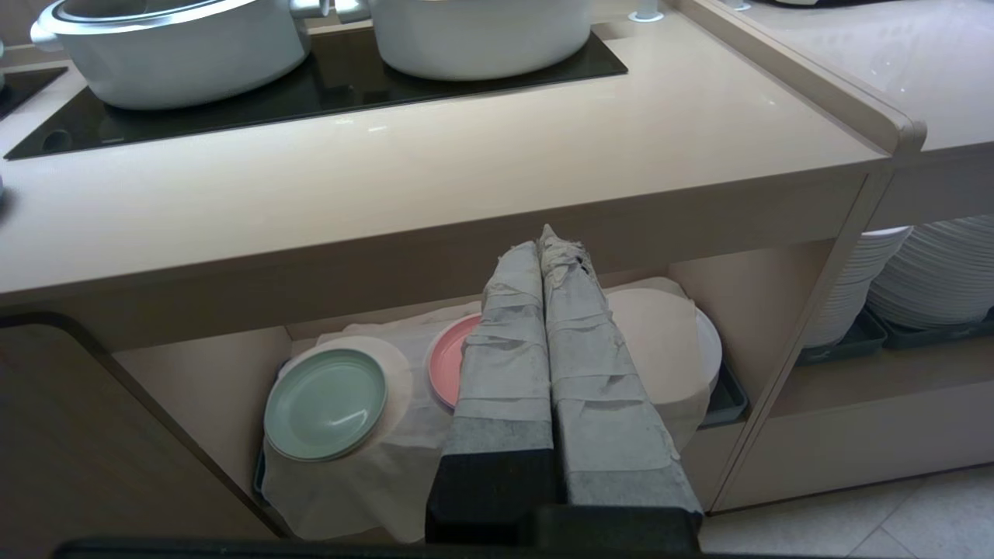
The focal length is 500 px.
Not the length, the width: how wide is the mint green plate @ <326, 404>? A rough figure will do. Write numbers in words.

Nineteen centimetres

Find the distance between the mint green plate @ <326, 404> and the camera. A rough figure will do. Write numbers in words.

Seventy-eight centimetres

What depth does the camera see the pink plate @ <446, 346> at? A rough figure will do. Write numbers in words.

Eighty-four centimetres

